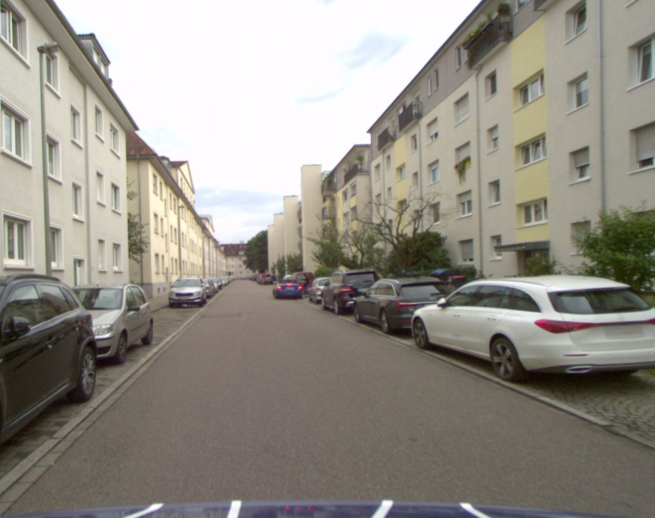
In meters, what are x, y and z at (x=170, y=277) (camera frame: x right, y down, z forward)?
(-14.41, 1.67, 38.63)

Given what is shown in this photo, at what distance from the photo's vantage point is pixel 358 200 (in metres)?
50.6

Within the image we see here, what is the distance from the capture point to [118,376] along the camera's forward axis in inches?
278

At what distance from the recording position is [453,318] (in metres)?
8.52

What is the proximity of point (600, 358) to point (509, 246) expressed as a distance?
651 inches

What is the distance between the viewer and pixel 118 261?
22232 mm

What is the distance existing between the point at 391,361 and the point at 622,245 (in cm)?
759

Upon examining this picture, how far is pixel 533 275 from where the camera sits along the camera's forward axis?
19.5 meters

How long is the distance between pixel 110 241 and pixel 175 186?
70.6 ft

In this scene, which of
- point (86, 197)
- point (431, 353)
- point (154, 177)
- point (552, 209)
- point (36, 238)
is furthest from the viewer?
point (154, 177)

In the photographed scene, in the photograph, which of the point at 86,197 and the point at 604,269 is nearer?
the point at 604,269

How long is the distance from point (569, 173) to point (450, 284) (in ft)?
20.6

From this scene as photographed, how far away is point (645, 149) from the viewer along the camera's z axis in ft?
55.8

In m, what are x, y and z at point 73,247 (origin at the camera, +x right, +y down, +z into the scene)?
(-9.68, -0.46, 15.45)

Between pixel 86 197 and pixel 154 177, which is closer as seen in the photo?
pixel 86 197

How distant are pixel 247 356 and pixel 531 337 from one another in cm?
507

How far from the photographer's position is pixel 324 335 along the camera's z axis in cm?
1256

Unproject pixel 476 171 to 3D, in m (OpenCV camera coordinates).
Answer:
(7.67, -4.68, 26.77)

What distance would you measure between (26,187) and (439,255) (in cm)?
2211

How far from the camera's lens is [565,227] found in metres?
20.2

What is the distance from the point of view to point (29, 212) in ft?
39.4

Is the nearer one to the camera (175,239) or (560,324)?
(560,324)

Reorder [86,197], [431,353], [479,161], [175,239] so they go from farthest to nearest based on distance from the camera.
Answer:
[175,239] → [479,161] → [86,197] → [431,353]
